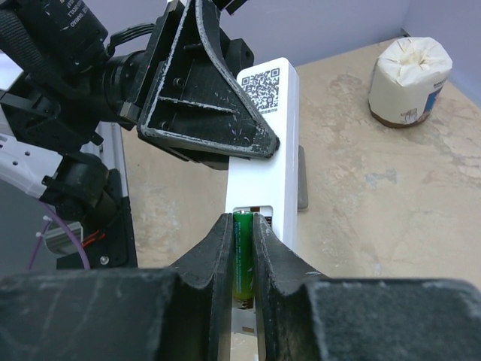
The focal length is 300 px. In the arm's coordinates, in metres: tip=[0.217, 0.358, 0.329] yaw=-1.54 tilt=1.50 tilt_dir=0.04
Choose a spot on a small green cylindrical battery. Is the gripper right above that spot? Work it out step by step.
Small green cylindrical battery: at (243, 218)
Where the gripper would land: (243, 220)
Offset right in the image ~ 0.001 m
Offset up in the image ~ -0.004 m
Image right, in the arm's axes = (cos(yaw), sin(yaw)) = (cos(-1.54), sin(-1.54)) = (0.031, -1.000)
Image up, in the arm's axes = (-sin(yaw), cos(yaw)) = (1.000, 0.031)
Move = offset right * image right + offset up * image up = 0.001 * (0.031, -1.000) + (-0.004) * (1.000, 0.031) = (-0.004, -0.001) m
Goal = tip + move = (0.217, 0.358) + (-0.004, -0.001) = (0.213, 0.357) m
Distance to move = sqrt((-0.004)**2 + (-0.001)**2) = 0.004 m
Lined up (within 0.02 m)? 0.004 < 0.02, so yes
